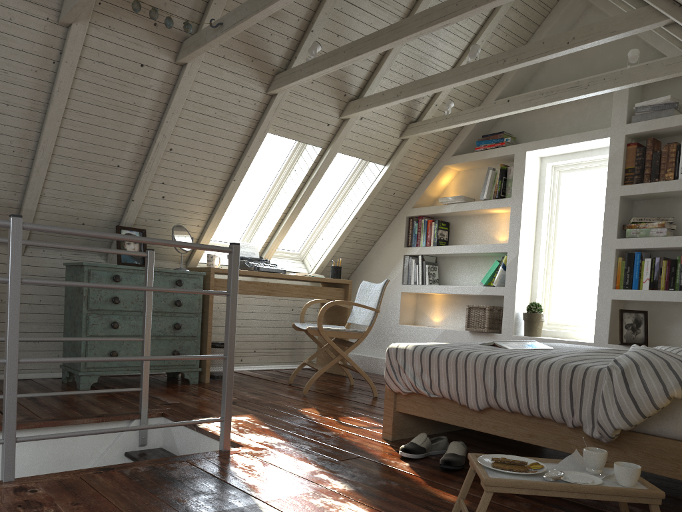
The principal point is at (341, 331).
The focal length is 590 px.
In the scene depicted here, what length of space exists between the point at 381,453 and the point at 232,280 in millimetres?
934

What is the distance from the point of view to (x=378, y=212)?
5.01m

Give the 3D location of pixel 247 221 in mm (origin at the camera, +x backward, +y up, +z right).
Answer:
(-4797, 904, -766)

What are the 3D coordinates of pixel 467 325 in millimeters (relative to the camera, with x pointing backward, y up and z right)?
(-4532, 51, 982)

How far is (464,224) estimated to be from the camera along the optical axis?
4852mm

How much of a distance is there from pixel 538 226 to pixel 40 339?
11.2 feet

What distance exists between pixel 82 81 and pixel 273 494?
2.50 meters

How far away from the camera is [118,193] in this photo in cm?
374

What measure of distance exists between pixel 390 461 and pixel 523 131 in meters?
3.18

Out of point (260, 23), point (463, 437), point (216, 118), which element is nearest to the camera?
point (463, 437)

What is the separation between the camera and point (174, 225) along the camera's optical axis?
4.15 meters

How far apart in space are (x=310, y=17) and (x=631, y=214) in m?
2.36

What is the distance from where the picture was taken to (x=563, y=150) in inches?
162

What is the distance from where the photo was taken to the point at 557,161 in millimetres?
4240

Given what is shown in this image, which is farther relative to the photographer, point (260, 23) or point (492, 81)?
point (492, 81)

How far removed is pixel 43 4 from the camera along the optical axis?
8.98ft

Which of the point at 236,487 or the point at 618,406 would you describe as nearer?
the point at 618,406

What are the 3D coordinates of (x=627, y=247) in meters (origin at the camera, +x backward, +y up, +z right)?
(-3.66, 0.53, 1.79)

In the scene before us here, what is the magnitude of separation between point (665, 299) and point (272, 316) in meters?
2.98

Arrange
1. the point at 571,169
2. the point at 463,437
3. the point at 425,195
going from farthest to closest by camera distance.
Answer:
the point at 425,195, the point at 571,169, the point at 463,437

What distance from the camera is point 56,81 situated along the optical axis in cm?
300

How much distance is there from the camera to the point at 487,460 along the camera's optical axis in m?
1.70

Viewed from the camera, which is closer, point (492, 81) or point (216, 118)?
point (216, 118)
